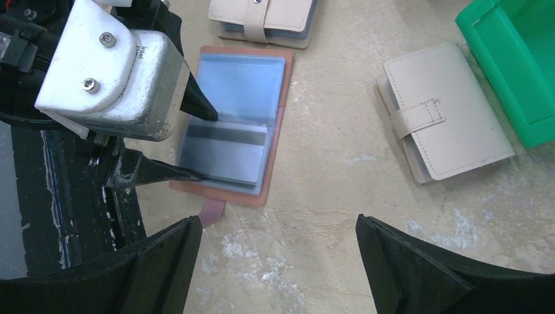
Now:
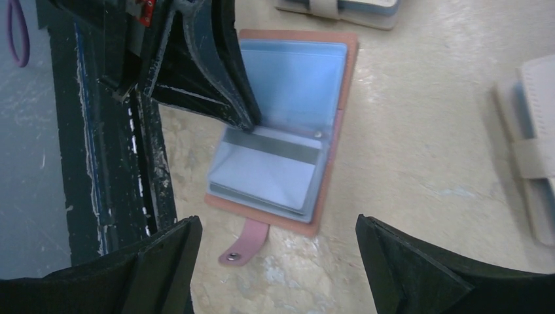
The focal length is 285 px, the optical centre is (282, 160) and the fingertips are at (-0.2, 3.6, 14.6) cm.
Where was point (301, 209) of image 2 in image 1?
[254, 181]
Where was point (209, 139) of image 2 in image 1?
[169, 143]
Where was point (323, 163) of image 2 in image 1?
[269, 145]
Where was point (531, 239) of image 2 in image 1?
[414, 183]
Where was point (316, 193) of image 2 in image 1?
[264, 170]
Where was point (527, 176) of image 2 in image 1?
[401, 137]
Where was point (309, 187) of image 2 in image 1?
[260, 163]
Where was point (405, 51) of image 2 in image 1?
[317, 63]
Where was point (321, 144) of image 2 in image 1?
[267, 129]
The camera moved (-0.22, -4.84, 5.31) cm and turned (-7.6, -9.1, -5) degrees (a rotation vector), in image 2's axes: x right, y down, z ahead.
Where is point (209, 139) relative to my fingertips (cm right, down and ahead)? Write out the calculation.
Match in image 1: (169, 143)
Lens distortion: small
Corrected for the turn = (169, 143) rotated by (7.6, 9.1, 5) degrees = (221, 99)
Parallax in y = 99 − 139 = -40 px
Pixels from centre = 99 − 160 = -61 px
Depth = (focal length × move down − pixels from centre × move ahead) ÷ parallax = (285 × (-4.84) − (-61) × 5.31) ÷ (-40) = (-1379.4 − (-323.91)) ÷ (-40) = -1055.49 ÷ (-40) = 26.4 cm
Right of the camera = (x − centre x) × depth ÷ focal length = (209 − 282) × 26.4 ÷ 285 = -6.8 cm
Down from the camera = (y − centre y) × depth ÷ focal length = (139 − 160) × 26.4 ÷ 285 = -1.9 cm
Offset = (right, down, depth) − fingertips = (-6.8, -1.9, 26.4) − (-0.2, 3.6, 14.6) = (-6.6, -5.5, 11.8) cm
If I closed now, would that point be between the fingertips? no
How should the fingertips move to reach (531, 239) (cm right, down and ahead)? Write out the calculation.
Match in image 1: (414, 183)
Lens distortion: small
Corrected for the turn = (414, 183) rotated by (7.6, 9.1, 5) degrees = (472, 160)
Parallax in y = 160 − 239 = -79 px
Pixels from centre = 160 − 160 = 0 px
Depth = (focal length × move down − pixels from centre × move ahead) ÷ parallax = (285 × (-4.84) − 0 × 5.31) ÷ (-79) = (-1379.4 − 0) ÷ (-79) = -1379.4 ÷ (-79) = 17.5 cm
Right of the camera ≈ 15.6 cm
Down from the camera ≈ 4.9 cm
Offset = (right, down, depth) − fingertips = (15.6, 4.9, 17.5) − (-0.2, 3.6, 14.6) = (15.8, 1.3, 2.9) cm
If I closed now, would that point be between the fingertips? no
